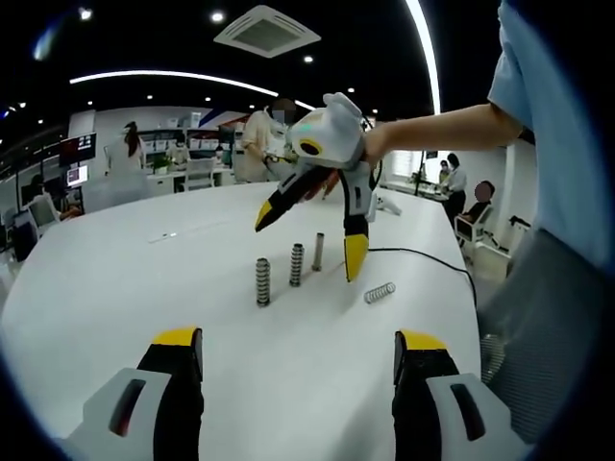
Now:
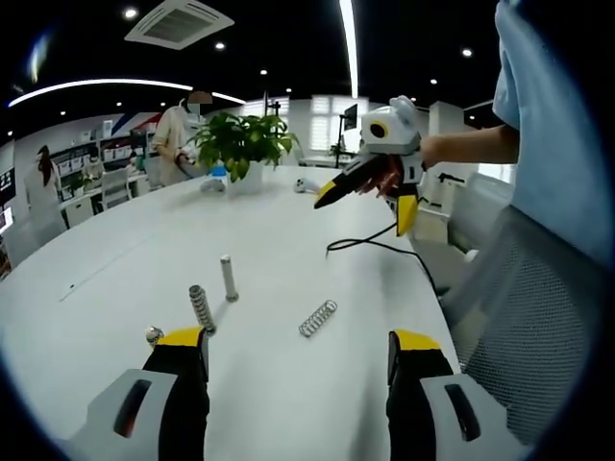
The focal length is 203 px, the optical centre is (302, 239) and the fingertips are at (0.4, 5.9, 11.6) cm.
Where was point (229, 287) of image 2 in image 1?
[317, 259]
